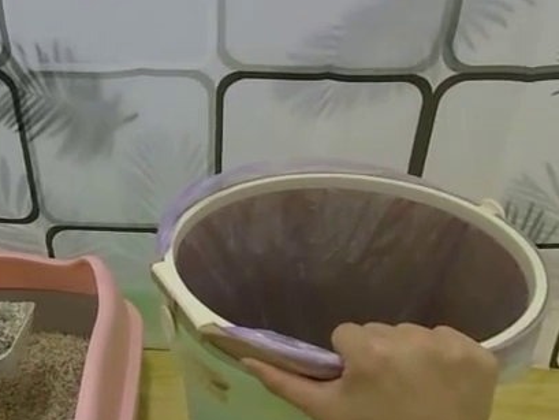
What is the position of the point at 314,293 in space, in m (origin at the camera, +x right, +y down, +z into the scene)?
(0.030, 0.084, 0.608)

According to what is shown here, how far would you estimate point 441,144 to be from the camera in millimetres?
666

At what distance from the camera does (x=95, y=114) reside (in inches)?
24.82

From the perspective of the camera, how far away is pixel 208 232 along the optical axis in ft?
1.76

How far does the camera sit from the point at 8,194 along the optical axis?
677 millimetres

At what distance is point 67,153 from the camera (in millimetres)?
654

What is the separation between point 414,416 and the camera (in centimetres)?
34.8

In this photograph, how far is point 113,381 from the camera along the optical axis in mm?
589

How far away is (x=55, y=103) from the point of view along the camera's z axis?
0.62 meters

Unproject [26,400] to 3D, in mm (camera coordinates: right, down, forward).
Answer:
(-278, 234, 678)

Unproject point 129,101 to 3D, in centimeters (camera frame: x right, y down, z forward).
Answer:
(-14.5, -11.6, 62.7)

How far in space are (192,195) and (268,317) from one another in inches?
6.23

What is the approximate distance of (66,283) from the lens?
690 mm
